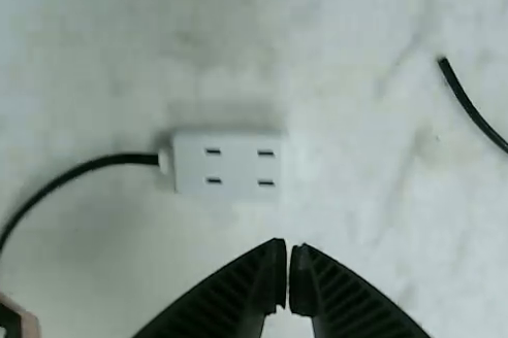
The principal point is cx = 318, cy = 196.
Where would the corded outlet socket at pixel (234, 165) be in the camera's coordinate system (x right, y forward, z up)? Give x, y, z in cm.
(-3.3, 18.9, 1.3)

